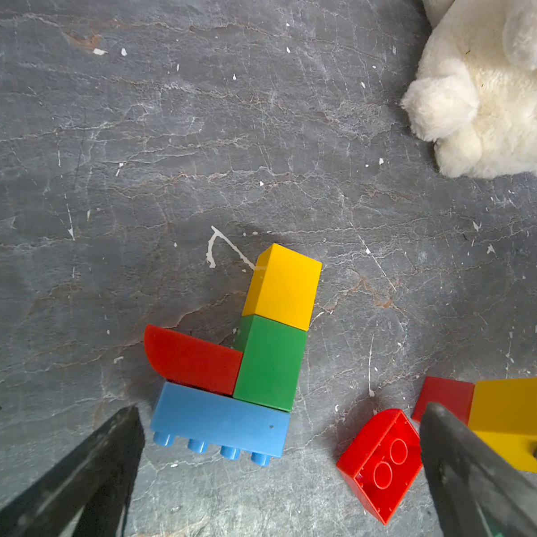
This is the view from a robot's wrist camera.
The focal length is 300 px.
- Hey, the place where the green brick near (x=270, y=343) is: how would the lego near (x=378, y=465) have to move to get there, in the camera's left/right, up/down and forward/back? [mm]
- Left: 61 millimetres, then up: 70 millimetres, then back: 16 millimetres.
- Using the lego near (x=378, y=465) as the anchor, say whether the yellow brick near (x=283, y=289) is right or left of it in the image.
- Left.
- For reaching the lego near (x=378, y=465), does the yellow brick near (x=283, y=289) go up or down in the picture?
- Down.
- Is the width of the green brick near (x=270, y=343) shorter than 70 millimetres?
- Yes.
